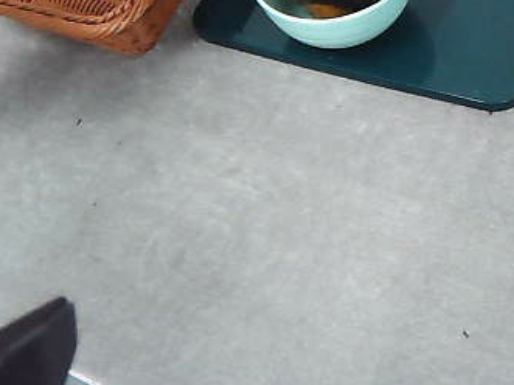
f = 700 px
Camera distance of the dark teal rectangular tray at (x=469, y=39)?
1) 248 mm
2) 492 mm
2
What lateral offset separates the dark teal rectangular tray at (x=469, y=39) from the gripper's fingertips?
1) left: 96 mm
2) right: 96 mm
2
